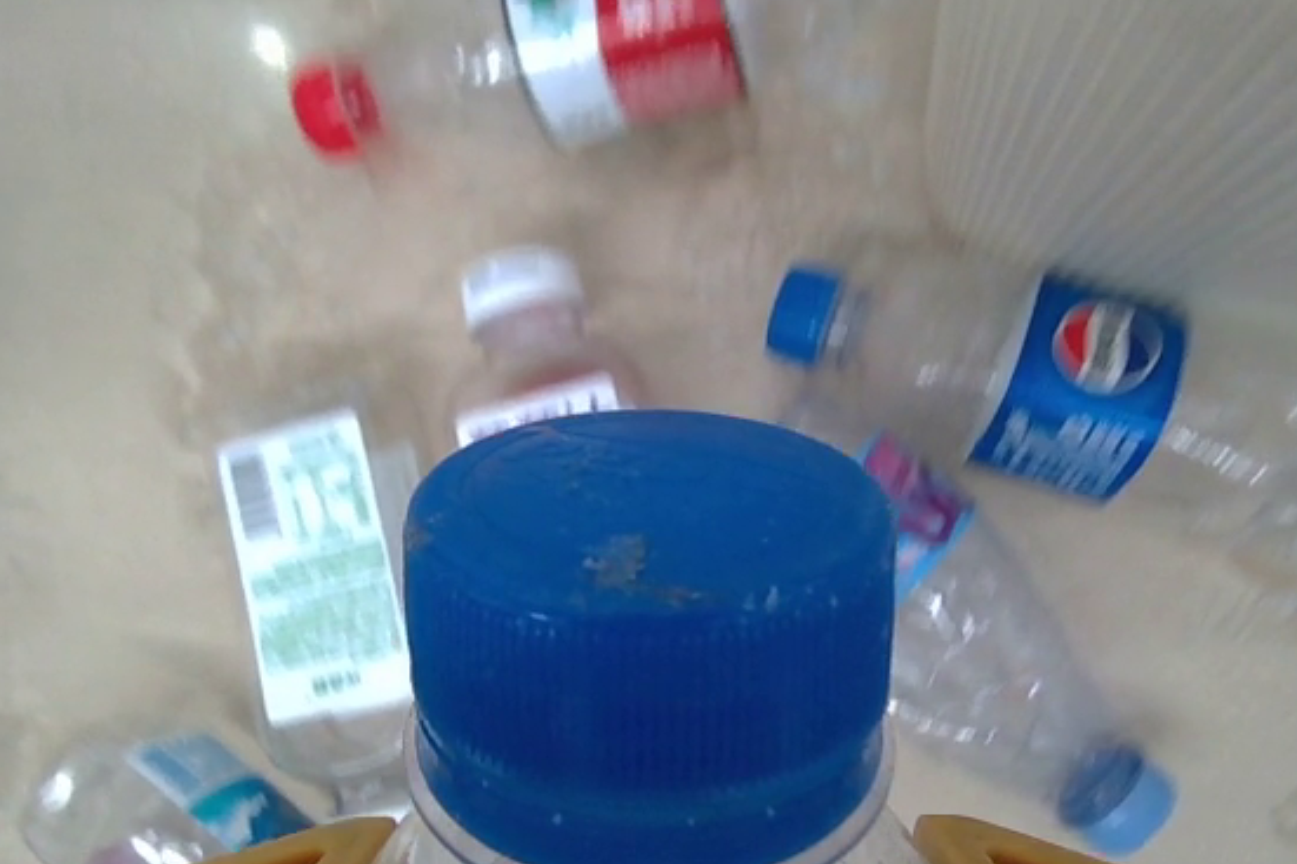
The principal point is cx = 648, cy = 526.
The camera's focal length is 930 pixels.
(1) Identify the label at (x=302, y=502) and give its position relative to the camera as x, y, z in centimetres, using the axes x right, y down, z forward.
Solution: (-11.3, -0.8, 30.2)
